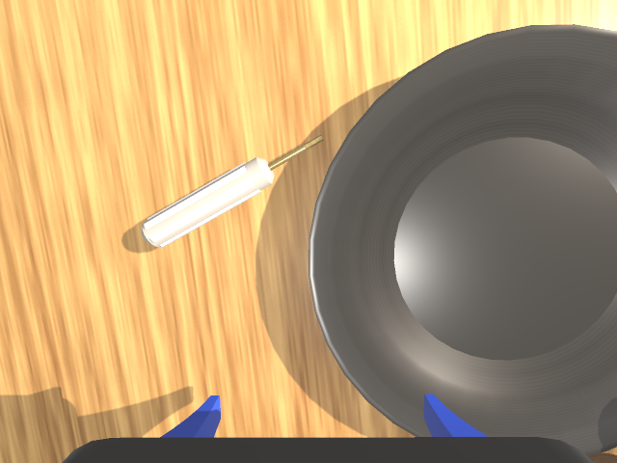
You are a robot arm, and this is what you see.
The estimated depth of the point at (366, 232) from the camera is 18.5 cm.
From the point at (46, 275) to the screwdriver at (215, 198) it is 11.8 cm.
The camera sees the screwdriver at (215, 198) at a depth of 18.2 cm.
